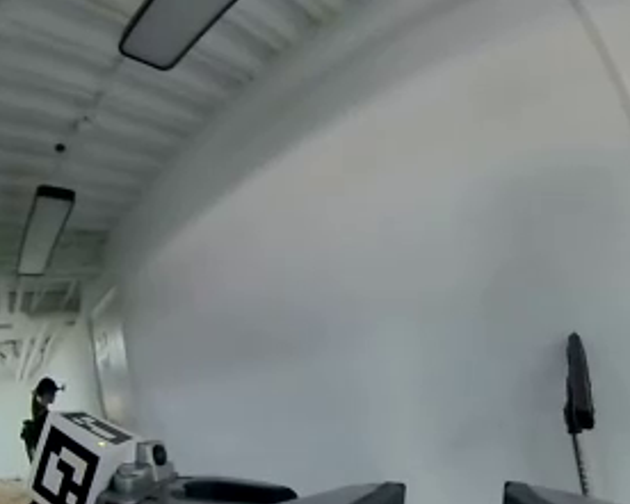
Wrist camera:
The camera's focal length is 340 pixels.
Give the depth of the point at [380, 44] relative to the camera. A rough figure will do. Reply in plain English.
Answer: Estimated at 121 cm.
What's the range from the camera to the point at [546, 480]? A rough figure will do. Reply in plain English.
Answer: I'd say 63 cm.
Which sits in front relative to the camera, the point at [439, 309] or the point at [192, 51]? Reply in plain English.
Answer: Looks like the point at [439, 309].
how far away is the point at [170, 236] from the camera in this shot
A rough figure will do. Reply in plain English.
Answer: 215 cm.
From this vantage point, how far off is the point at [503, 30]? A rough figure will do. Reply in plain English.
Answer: Around 89 cm.
